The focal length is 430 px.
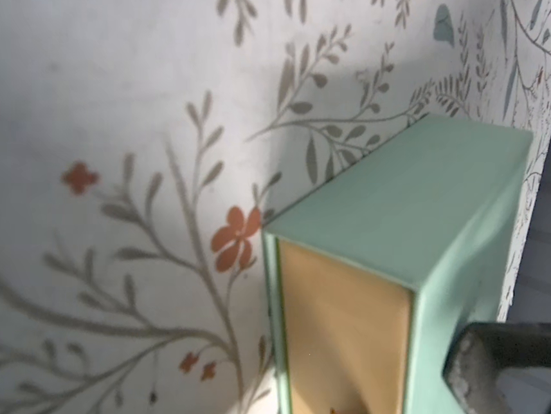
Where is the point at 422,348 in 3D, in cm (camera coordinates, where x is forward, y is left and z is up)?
(7.9, -2.8, -2.5)

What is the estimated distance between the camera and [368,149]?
0.12 meters

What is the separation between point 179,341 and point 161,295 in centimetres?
1.1

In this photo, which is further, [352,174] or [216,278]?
[352,174]

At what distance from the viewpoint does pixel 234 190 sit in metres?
0.08

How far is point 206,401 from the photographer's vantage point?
0.09 meters

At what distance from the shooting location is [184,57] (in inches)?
2.64

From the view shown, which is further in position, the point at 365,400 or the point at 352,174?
the point at 352,174

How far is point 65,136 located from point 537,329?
0.331 ft

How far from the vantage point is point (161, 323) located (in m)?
0.08

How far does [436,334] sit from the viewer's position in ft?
0.28

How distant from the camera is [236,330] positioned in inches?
3.65

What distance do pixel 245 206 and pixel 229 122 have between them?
0.02m

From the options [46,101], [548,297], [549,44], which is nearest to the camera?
[46,101]

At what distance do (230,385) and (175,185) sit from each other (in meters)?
0.05

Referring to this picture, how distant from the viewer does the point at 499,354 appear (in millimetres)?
90

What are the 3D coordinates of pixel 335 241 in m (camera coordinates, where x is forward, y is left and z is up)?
(0.084, -0.012, -0.006)
